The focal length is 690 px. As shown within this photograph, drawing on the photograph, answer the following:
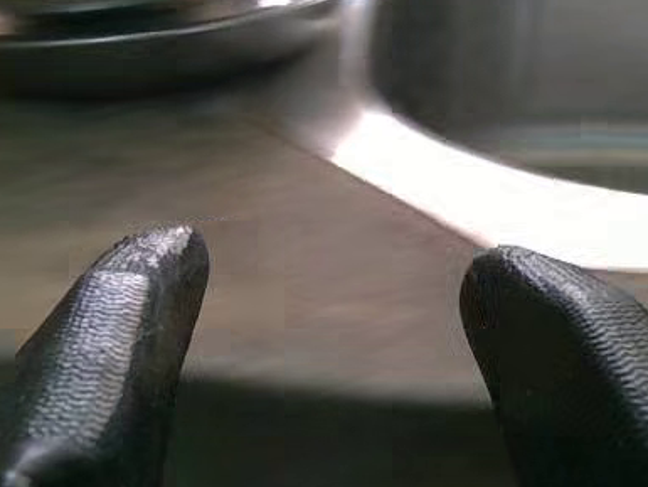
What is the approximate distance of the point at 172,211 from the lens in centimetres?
16.7

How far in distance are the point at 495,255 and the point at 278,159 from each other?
0.315 ft

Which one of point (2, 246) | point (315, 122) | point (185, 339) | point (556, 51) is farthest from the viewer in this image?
point (556, 51)

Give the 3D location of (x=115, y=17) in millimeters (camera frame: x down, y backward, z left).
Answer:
(-69, -201, 63)

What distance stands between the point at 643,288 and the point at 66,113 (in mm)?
179

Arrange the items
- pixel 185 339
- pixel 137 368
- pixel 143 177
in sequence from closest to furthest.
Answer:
pixel 137 368, pixel 185 339, pixel 143 177

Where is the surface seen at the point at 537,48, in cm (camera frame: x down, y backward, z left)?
(-16.0, -55.3, -17.4)

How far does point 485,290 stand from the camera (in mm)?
105

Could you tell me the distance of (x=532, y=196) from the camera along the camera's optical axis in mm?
166

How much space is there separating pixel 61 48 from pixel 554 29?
45.4 centimetres

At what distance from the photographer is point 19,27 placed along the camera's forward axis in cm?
20.2

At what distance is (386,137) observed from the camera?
0.197 meters

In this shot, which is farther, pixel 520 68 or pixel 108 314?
pixel 520 68

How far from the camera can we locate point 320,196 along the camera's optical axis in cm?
17.0

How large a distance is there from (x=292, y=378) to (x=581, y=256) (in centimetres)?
6.7

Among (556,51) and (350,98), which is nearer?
(350,98)

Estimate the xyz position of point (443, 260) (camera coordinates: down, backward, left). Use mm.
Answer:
(3, -146, -25)

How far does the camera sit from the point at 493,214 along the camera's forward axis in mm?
159

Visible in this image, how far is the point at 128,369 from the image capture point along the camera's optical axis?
65 millimetres

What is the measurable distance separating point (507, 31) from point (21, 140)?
43.2 centimetres

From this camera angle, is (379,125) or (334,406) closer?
(334,406)

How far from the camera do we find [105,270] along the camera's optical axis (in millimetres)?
82

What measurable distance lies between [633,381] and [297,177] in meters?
0.120
